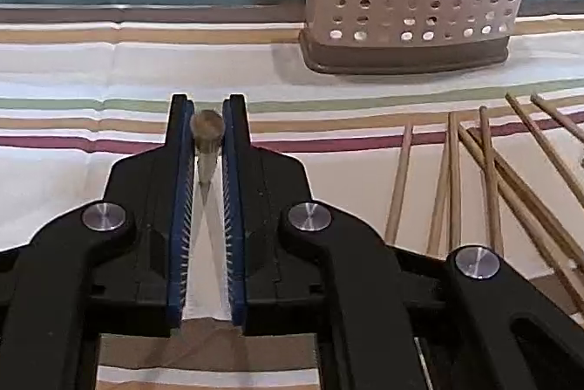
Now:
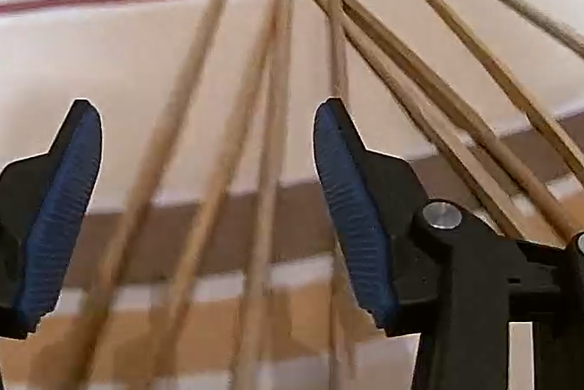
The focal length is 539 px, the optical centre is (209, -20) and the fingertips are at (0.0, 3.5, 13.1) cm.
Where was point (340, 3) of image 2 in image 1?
[492, 161]
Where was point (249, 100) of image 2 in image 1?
[435, 240]
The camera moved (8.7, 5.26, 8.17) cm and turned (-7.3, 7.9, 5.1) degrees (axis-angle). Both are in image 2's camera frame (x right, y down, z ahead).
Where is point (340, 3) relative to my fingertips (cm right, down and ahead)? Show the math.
In image 1: (492, 161)
Lens distortion: too large to triangulate
Depth: about 26.3 cm
Right of the camera = (x - centre x) * depth / focal length = (340 - 209) * 26.3 / 539 = 6.4 cm
Down from the camera = (y - centre y) * depth / focal length = (3 - (-20)) * 26.3 / 539 = 1.1 cm
Offset = (right, down, depth) - fingertips = (6.4, 1.1, 26.3) - (0.0, 3.5, 13.1) = (6.4, -2.4, 13.2) cm
If I closed now, would that point be between the fingertips? no
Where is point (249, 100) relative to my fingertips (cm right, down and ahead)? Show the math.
In image 1: (435, 240)
Lens distortion: too large to triangulate
Depth: about 21.8 cm
Right of the camera: about 1.7 cm
Down from the camera: about 5.0 cm
Offset = (right, down, depth) - fingertips = (1.7, 5.0, 21.8) - (0.0, 3.5, 13.1) = (1.7, 1.5, 8.7) cm
If I closed now, would that point be between the fingertips? no
